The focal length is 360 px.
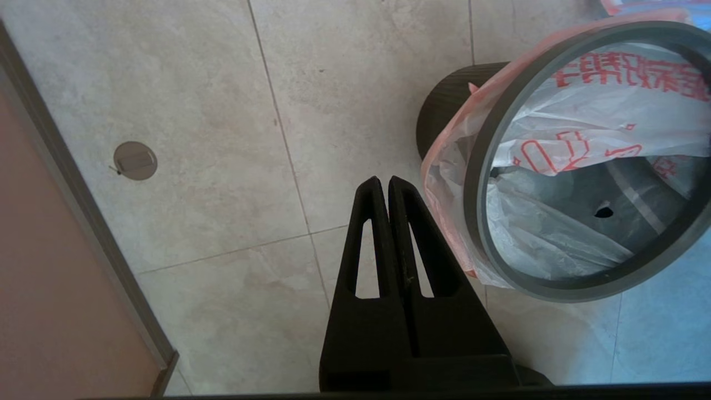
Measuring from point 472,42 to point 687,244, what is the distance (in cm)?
36.9

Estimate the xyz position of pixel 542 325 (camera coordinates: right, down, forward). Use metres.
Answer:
(0.399, 0.261, 0.765)

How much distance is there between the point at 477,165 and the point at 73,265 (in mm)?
540

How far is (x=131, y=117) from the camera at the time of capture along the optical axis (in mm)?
506

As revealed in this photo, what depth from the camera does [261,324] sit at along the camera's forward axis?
66.9 cm

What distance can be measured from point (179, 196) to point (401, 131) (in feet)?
1.193

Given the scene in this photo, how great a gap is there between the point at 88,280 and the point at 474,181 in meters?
0.545

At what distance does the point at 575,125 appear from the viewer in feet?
0.946

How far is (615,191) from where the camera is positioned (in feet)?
1.316

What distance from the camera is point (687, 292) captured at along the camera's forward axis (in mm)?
793

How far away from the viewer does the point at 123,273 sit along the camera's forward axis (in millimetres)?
579

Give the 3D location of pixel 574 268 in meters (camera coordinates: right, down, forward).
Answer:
(0.239, 0.070, 0.391)

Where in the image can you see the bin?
(444, 106)

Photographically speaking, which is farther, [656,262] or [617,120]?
[656,262]

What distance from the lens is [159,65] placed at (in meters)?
0.487

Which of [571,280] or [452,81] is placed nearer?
[571,280]

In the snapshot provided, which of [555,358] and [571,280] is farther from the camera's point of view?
[555,358]

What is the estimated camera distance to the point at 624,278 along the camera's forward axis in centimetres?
36.9
